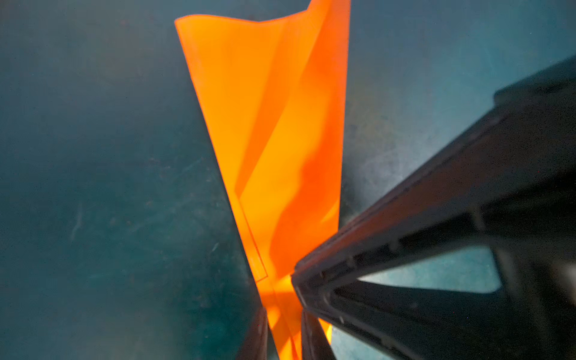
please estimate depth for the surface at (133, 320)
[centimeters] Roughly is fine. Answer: approx. 8 centimetres
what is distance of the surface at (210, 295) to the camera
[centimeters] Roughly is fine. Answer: approx. 9 centimetres
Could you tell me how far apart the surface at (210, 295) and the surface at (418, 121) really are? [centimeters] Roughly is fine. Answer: approx. 14 centimetres
